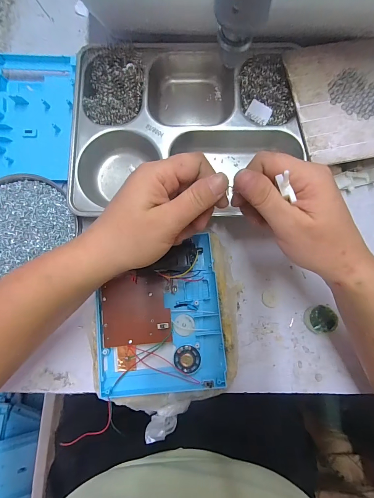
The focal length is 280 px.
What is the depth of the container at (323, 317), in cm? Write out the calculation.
Edge pixels: (303, 319), (338, 319)
Real size ~ 4.1 cm
Size in the image = 338 - 303 = 35 px
Distance from the camera = focal length * real size / size in the image = 280 * 4.1 / 35 = 32.8 cm
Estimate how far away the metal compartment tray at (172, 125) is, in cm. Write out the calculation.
Edge pixels: (70, 151), (306, 152)
Real size ~ 29.3 cm
Size in the image = sqrt((306 - 70)**2 + (152 - 151)**2) = 236 px
Distance from the camera = focal length * real size / size in the image = 280 * 29.3 / 236 = 34.8 cm
